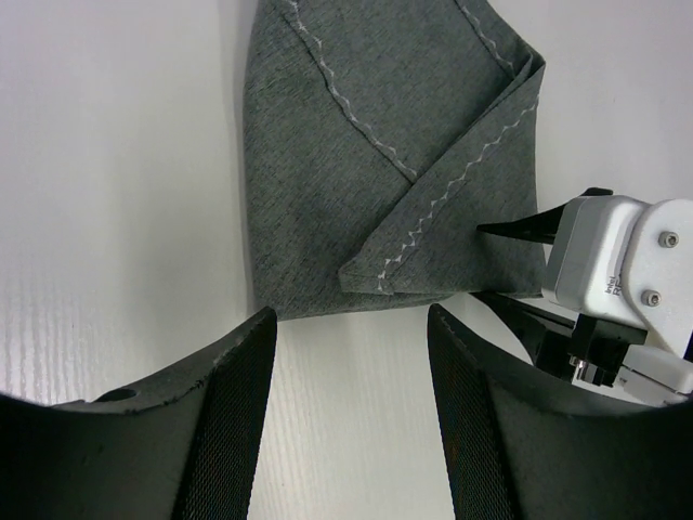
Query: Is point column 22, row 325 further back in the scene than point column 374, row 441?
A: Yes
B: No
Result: B
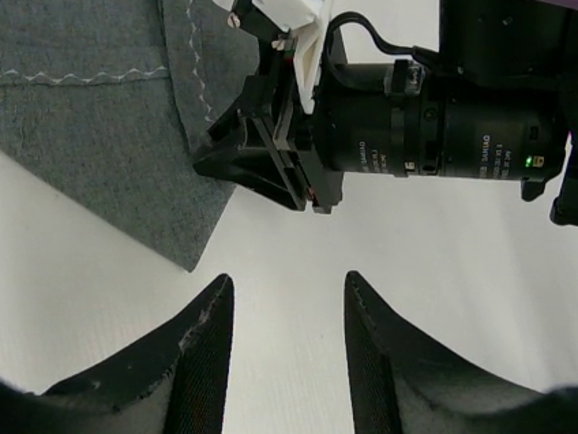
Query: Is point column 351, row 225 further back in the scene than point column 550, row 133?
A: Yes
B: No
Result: A
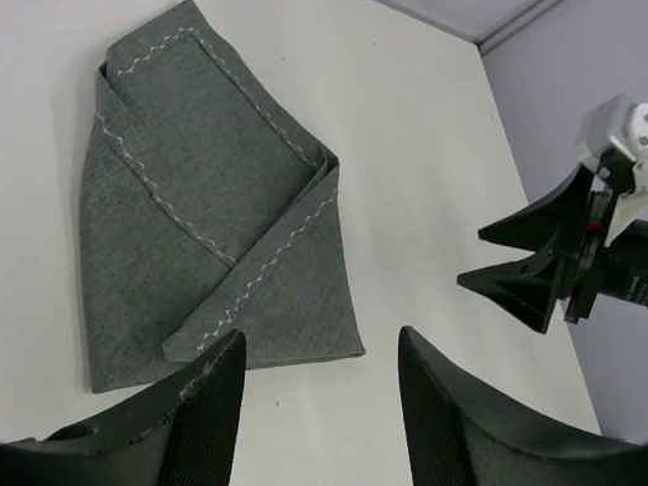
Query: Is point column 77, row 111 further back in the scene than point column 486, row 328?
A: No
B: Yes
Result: A
